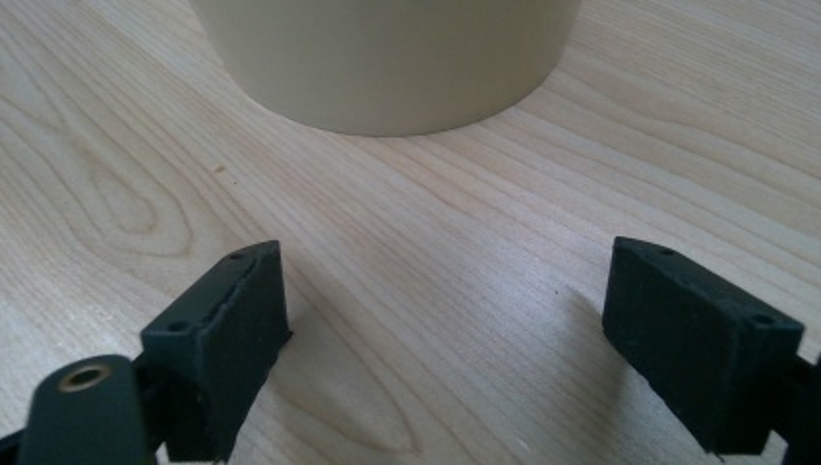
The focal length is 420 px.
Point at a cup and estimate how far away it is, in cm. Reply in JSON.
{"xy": [363, 66], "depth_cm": 11.0}
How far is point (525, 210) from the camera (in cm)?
11.8
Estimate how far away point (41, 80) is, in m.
0.143
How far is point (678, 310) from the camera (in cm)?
6.8
